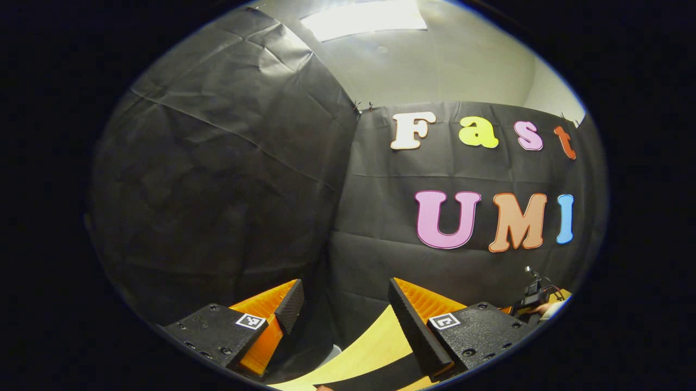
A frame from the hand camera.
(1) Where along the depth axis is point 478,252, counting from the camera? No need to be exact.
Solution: I'd estimate 22 in.
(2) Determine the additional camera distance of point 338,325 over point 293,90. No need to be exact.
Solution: It's 10 in farther away.
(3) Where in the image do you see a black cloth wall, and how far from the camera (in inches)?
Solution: 217,179, 13 in
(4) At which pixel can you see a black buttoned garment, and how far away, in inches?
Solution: I can't answer that: there isn't a black buttoned garment in the photo.
